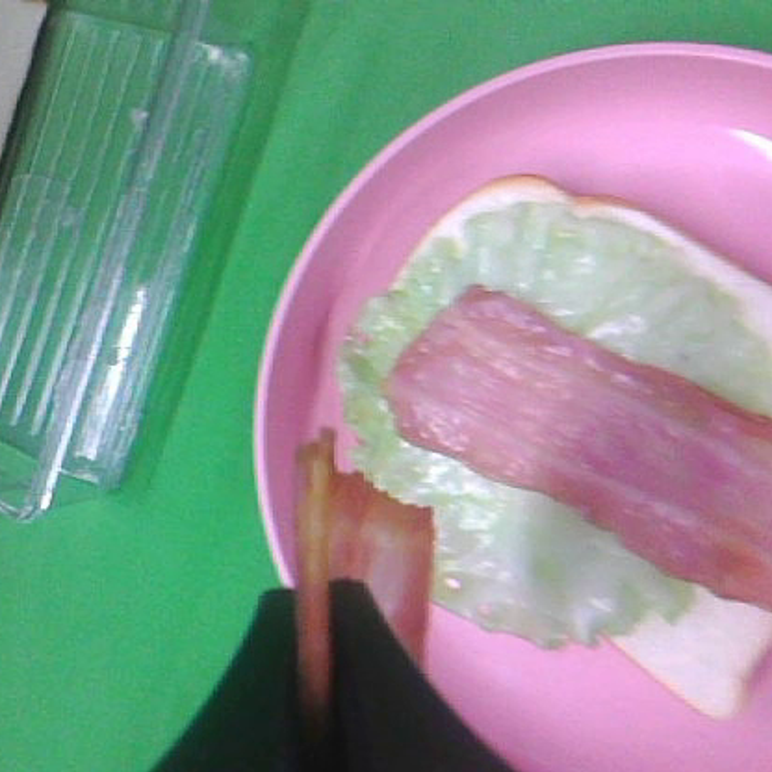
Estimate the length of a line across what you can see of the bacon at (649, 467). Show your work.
True size ≈ 4.3 cm
Opposite edges: (619, 537), (688, 381)
Apparent size = √((688 − 619)² + (537 − 381)²) = 171 px
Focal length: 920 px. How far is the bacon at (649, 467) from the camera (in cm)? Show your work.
Distance = focal length × true size ÷ apparent size = 920 × 4.3 ÷ 171 = 23.1 cm
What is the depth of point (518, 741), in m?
0.262
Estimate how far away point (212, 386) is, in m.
0.330
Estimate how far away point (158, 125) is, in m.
0.290
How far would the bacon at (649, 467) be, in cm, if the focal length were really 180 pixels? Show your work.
Distance = focal length × true size ÷ apparent size = 180 × 4.3 ÷ 171 = 4.5 cm
